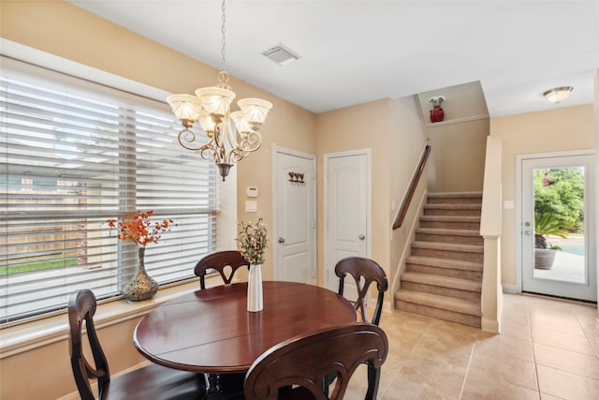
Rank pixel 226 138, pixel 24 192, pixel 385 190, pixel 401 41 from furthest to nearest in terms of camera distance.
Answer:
1. pixel 385 190
2. pixel 226 138
3. pixel 401 41
4. pixel 24 192

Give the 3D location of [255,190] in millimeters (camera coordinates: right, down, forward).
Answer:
(-491, -103, 3084)

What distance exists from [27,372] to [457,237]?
454cm

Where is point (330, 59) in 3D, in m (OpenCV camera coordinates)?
(0.28, -1.27, 2.52)

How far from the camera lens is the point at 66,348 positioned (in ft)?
5.77

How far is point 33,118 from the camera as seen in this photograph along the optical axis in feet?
5.95

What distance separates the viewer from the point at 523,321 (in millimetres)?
3084

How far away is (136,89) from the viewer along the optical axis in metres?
2.21

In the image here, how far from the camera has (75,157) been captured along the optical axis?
6.48ft

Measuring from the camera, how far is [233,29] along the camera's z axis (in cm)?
207

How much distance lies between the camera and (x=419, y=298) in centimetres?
337

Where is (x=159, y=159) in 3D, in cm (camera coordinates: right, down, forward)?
(-123, -35, 246)

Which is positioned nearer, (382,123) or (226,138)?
(226,138)

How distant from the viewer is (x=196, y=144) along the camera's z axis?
2.75 meters

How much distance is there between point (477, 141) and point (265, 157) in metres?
4.19

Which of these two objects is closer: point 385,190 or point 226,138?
point 226,138

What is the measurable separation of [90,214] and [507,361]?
351 cm

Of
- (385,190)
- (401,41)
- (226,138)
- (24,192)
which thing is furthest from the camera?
(385,190)

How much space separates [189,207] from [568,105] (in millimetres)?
4877

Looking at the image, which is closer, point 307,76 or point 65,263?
point 65,263

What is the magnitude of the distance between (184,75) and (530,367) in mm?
3765

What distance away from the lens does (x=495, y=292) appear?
284 centimetres

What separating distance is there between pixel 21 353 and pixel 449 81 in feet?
13.4
